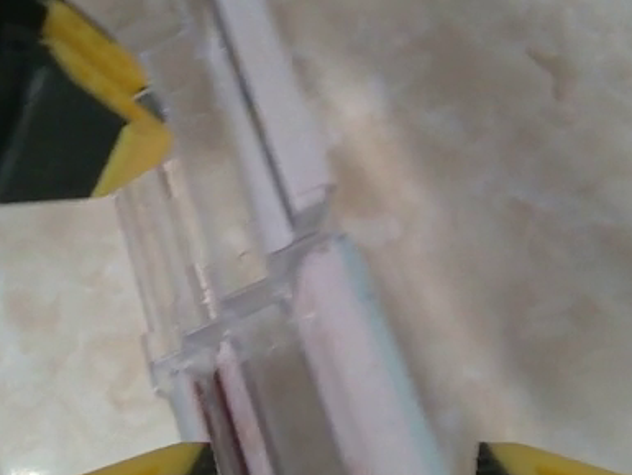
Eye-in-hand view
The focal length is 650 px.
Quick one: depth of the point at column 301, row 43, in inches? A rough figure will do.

12 inches

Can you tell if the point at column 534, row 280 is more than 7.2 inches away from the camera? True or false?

true

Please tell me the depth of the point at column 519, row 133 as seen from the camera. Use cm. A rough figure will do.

27 centimetres

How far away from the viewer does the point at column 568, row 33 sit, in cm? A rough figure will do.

28 centimetres

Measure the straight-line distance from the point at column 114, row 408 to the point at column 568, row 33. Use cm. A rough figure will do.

26 centimetres

